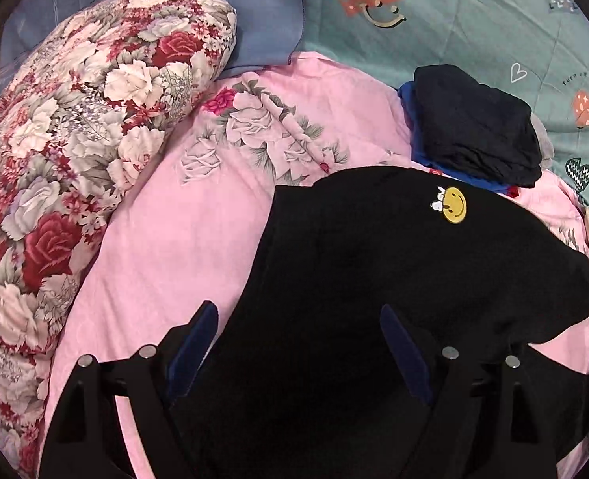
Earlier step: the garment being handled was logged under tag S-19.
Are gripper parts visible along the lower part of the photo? Yes, they are.
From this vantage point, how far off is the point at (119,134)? 19.1 cm.
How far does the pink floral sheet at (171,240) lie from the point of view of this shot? 22.0 cm.
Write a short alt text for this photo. Black garment spread on a bed below a robot gripper
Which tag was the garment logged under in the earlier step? The garment was logged under tag S-19.
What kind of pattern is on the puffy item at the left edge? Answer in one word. Floral
